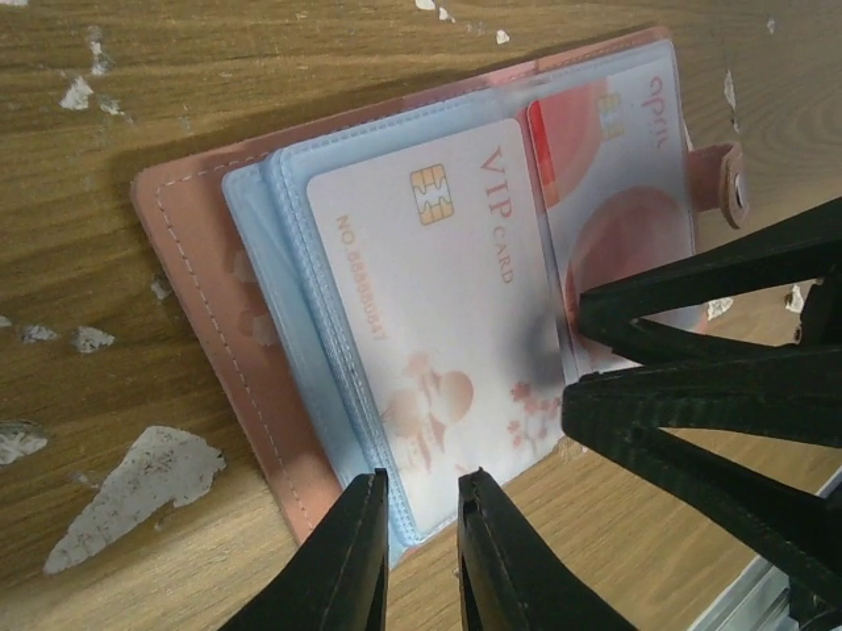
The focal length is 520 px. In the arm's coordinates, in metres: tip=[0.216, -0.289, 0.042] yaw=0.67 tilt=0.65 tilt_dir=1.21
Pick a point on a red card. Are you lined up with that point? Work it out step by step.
Red card: pixel (619, 210)
Where the gripper would land, going straight down: (372, 468)
Offset right in the image ≈ 0.082 m
Offset up in the image ≈ 0.058 m
Image right, in the arm's axes = (cos(yaw), sin(yaw)) = (cos(0.67), sin(0.67)) = (0.784, 0.621)
Image up, in the arm's axes = (-sin(yaw), cos(yaw)) = (-0.621, 0.784)
Move = offset right × image right + offset up × image up = 0.082 × (0.784, 0.621) + 0.058 × (-0.621, 0.784) = (0.028, 0.096) m
New position = tip + move = (0.216, -0.289) + (0.028, 0.096) = (0.244, -0.193) m
Length of the move = √(0.028² + 0.096²) = 0.100 m
Lined up (within 0.02 m)? 0.100 ≥ 0.02, so no
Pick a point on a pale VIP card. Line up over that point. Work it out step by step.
Pale VIP card: pixel (434, 303)
Where the gripper would land, going straight down: (372, 468)
Offset right in the image ≈ 0.015 m
Offset up in the image ≈ 0.035 m
Image right, in the arm's axes = (cos(yaw), sin(yaw)) = (cos(0.67), sin(0.67)) = (0.784, 0.621)
Image up, in the arm's axes = (-sin(yaw), cos(yaw)) = (-0.621, 0.784)
Move = offset right × image right + offset up × image up = 0.015 × (0.784, 0.621) + 0.035 × (-0.621, 0.784) = (-0.010, 0.037) m
New position = tip + move = (0.216, -0.289) + (-0.010, 0.037) = (0.206, -0.252) m
Length of the move = √((-0.010)² + 0.037²) = 0.038 m
Lined up to begin with (within 0.02 m)? 0.038 ≥ 0.02, so no
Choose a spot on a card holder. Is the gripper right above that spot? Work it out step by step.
Card holder: pixel (198, 263)
Where the gripper would land, going straight down: (372, 468)
Offset right in the image ≈ -0.031 m
Offset up in the image ≈ 0.045 m
Image right, in the arm's axes = (cos(yaw), sin(yaw)) = (cos(0.67), sin(0.67)) = (0.784, 0.621)
Image up, in the arm's axes = (-sin(yaw), cos(yaw)) = (-0.621, 0.784)
Move = offset right × image right + offset up × image up = -0.031 × (0.784, 0.621) + 0.045 × (-0.621, 0.784) = (-0.052, 0.016) m
New position = tip + move = (0.216, -0.289) + (-0.052, 0.016) = (0.164, -0.273) m
Length of the move = √((-0.052)² + 0.016²) = 0.054 m
Lined up (within 0.02 m)? 0.054 ≥ 0.02, so no
